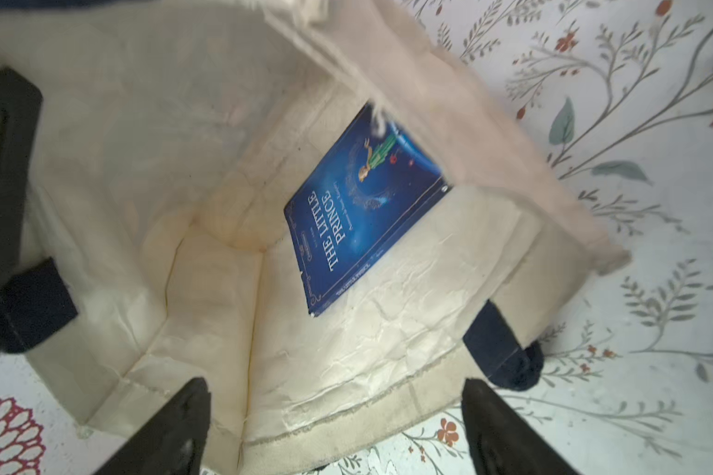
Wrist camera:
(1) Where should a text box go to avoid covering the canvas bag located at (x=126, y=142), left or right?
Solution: right
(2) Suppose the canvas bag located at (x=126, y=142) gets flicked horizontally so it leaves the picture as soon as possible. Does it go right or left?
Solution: left
